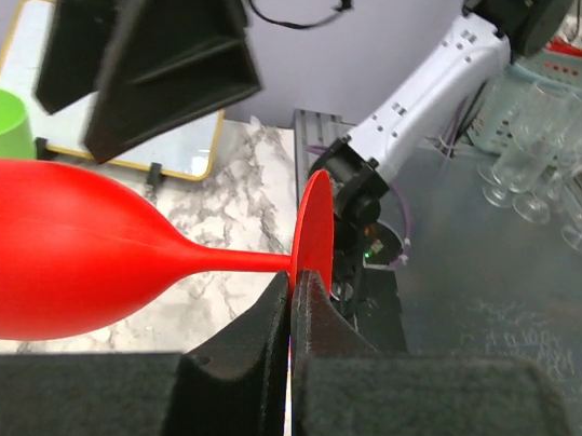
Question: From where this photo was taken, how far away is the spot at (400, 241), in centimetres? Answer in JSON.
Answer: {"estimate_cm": 60.8}

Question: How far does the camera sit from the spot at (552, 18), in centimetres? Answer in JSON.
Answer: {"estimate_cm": 41.7}

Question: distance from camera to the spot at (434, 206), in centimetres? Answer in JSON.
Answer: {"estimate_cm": 68.0}

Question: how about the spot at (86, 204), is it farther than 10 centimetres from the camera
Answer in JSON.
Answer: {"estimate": true}

